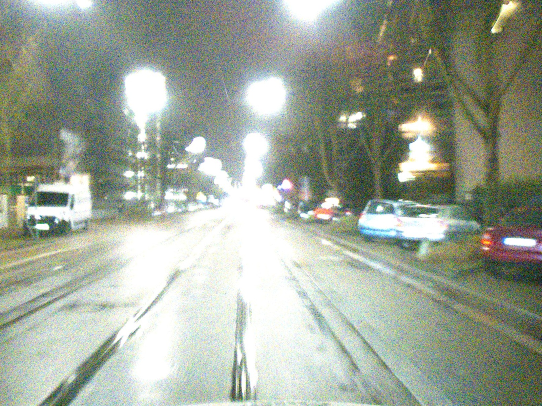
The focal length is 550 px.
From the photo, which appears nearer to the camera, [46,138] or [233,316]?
[233,316]

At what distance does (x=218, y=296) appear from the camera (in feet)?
29.1

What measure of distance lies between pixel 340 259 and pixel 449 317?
745 cm

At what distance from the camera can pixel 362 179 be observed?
156ft

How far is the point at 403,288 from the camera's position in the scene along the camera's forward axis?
32.4 ft

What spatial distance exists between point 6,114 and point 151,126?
31895 mm

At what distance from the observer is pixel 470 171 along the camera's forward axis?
34.4m

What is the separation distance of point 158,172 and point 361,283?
5355 centimetres

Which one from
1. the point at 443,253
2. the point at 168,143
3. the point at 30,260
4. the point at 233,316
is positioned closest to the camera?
the point at 233,316

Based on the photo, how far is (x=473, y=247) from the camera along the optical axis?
538 inches

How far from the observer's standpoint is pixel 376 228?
20.4 metres

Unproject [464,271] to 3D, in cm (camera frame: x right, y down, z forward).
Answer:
(397, 133, 1133)

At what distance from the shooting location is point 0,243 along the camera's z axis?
789 inches

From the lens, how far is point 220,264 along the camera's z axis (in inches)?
513

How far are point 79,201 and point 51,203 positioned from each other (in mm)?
2390

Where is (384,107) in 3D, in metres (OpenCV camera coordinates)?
(5.67, -4.56, 27.46)

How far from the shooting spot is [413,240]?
17.8 m

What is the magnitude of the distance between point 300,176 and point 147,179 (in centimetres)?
1525

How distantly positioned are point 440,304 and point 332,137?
110ft

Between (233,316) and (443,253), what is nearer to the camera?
(233,316)

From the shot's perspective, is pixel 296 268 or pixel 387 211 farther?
pixel 387 211

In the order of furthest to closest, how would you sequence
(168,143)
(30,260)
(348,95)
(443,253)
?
(168,143) > (348,95) > (30,260) > (443,253)

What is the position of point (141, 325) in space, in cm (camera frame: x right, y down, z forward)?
(-164, 149, 692)
